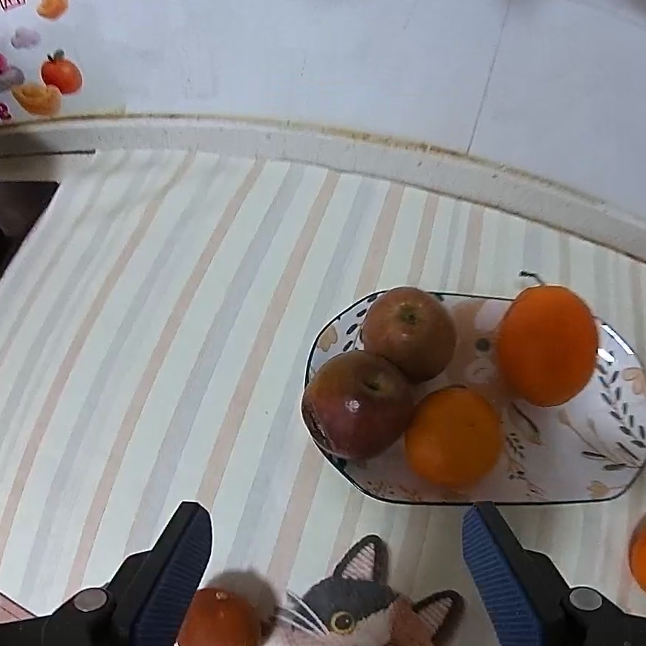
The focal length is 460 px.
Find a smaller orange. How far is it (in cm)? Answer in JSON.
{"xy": [452, 438], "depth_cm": 26.6}
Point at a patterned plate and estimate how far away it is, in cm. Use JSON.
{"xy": [581, 451], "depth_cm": 31.3}
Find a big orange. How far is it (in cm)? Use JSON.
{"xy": [547, 341], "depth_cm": 26.9}
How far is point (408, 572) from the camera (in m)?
0.289
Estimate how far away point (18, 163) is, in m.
0.449
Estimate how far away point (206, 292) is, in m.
0.369
